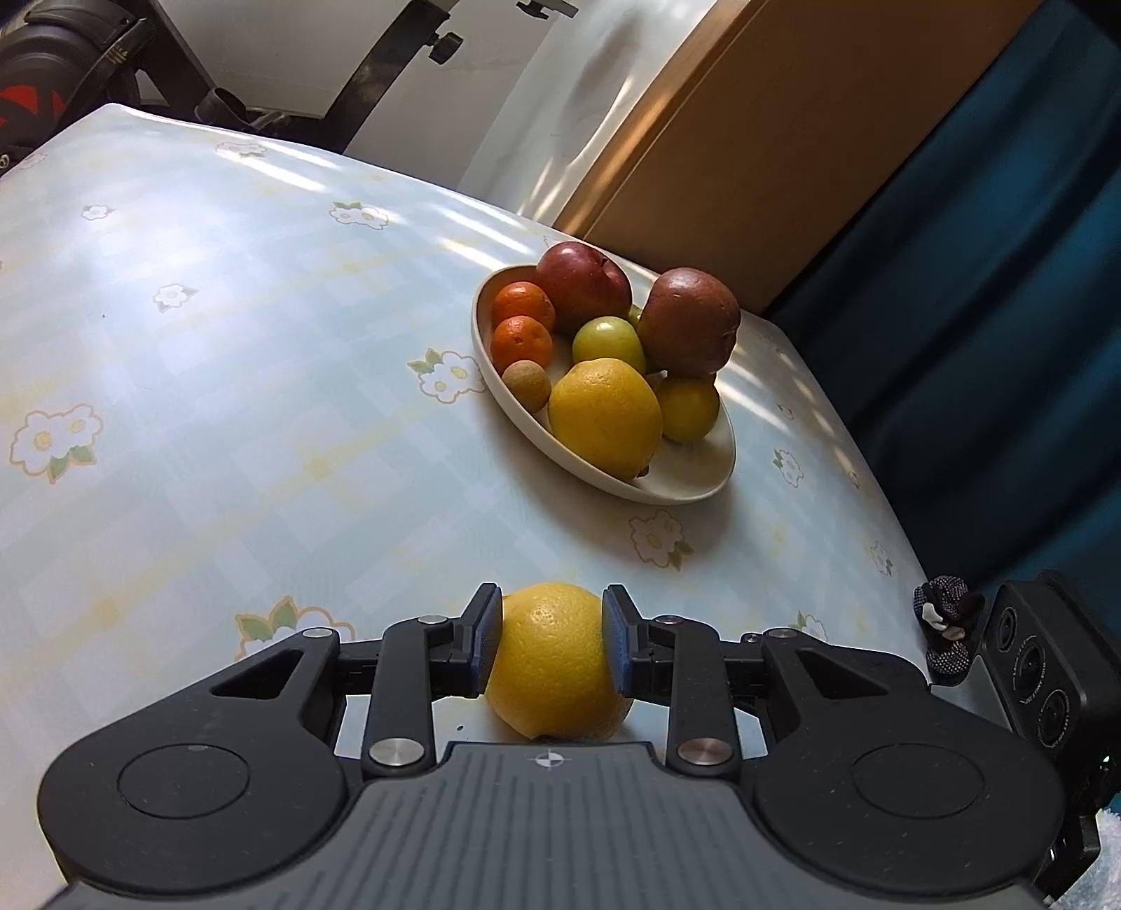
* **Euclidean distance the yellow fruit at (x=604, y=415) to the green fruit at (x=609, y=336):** 0.073 m
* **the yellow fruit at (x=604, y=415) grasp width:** 0.060 m
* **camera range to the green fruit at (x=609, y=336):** 0.301 m
